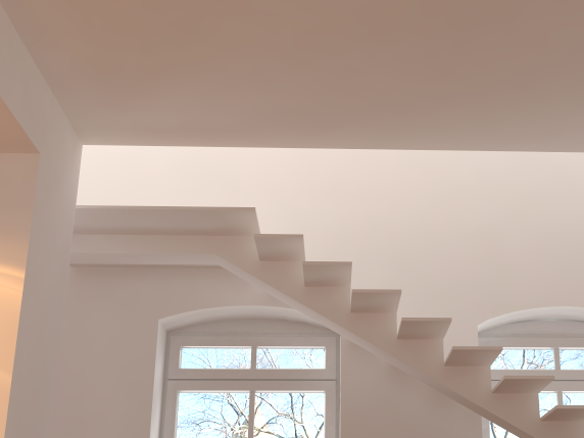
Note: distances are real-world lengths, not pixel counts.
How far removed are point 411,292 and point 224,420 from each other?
2693 millimetres

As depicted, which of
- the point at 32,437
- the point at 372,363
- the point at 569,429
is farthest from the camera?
the point at 372,363

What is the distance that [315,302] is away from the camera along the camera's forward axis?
5.87m

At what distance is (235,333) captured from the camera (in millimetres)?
6871

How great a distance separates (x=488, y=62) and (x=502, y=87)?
0.27 metres

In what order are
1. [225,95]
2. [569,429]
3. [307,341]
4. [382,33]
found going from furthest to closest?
[307,341], [569,429], [225,95], [382,33]

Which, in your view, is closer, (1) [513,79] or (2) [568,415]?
(1) [513,79]

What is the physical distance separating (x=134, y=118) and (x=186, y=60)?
753 mm

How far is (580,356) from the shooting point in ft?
27.6

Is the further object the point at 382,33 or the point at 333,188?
the point at 333,188

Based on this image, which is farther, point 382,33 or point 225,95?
point 225,95

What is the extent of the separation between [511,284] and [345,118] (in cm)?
209

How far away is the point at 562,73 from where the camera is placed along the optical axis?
4732mm

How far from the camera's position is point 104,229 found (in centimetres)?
602

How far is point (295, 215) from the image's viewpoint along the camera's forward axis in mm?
6824

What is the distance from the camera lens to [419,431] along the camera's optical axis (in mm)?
6183

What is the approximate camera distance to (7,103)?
448 centimetres

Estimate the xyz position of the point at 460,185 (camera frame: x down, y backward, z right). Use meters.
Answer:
(-0.26, -6.86, 1.29)

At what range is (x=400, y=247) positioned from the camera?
6.69 metres

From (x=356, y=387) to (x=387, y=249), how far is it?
3.48 feet

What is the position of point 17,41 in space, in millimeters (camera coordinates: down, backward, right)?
(-861, -4624, -1327)

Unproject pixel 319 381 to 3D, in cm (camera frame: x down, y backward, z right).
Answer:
(120, -668, 20)

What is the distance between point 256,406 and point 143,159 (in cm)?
269
